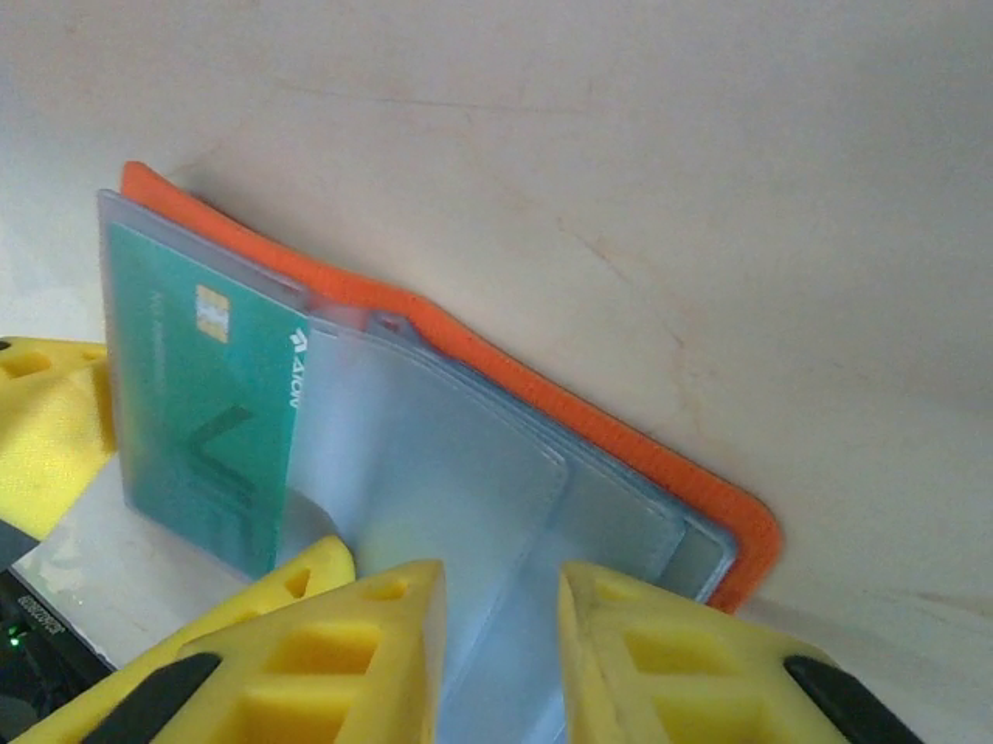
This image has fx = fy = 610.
- What distance lies between the teal credit card and the tips of the gripper in cm?
- The teal credit card is 7.9 cm away.
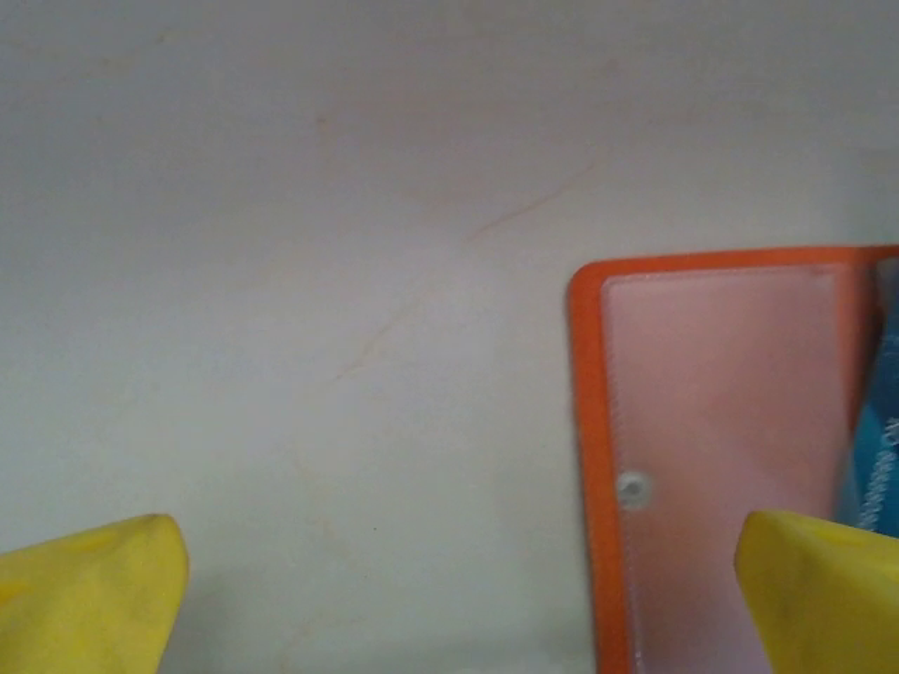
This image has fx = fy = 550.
- What distance lies between the orange card holder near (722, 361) and the tips of the gripper in cm?
- The orange card holder is 7.9 cm away.
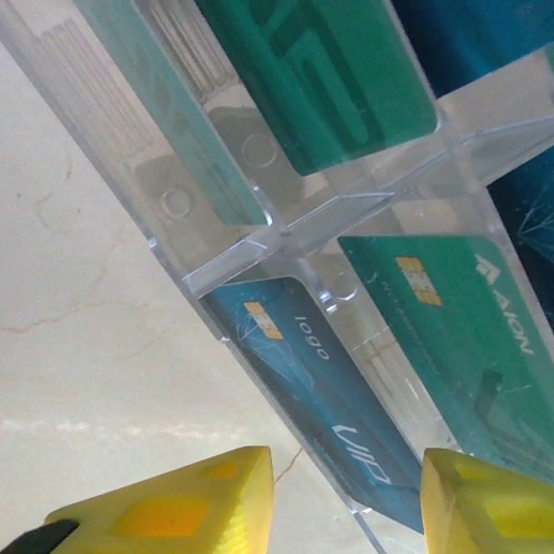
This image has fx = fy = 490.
- What distance lies between the blue card near (272, 318) and the tips of the gripper in cm?
- The blue card near (272, 318) is 3.8 cm away.
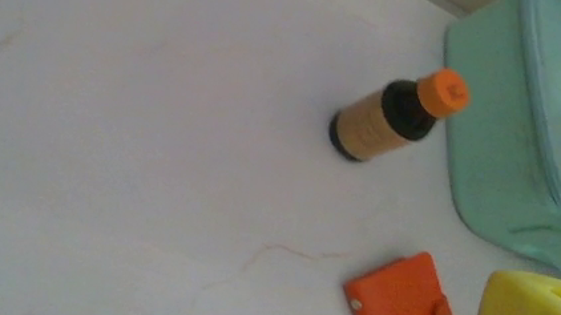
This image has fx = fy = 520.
- What distance lies between the small brown bottle and the tips of the gripper in cm?
- The small brown bottle is 28.0 cm away.
